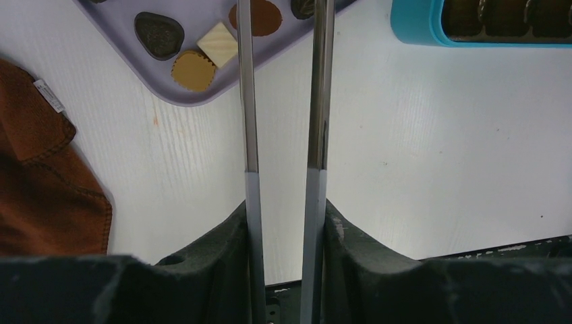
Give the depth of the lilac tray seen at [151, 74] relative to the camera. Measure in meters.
0.217
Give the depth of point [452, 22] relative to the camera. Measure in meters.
0.213
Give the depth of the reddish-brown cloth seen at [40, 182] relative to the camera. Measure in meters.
0.228
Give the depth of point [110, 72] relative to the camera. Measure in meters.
0.216
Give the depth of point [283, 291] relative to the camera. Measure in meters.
0.345
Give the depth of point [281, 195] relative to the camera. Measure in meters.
0.292
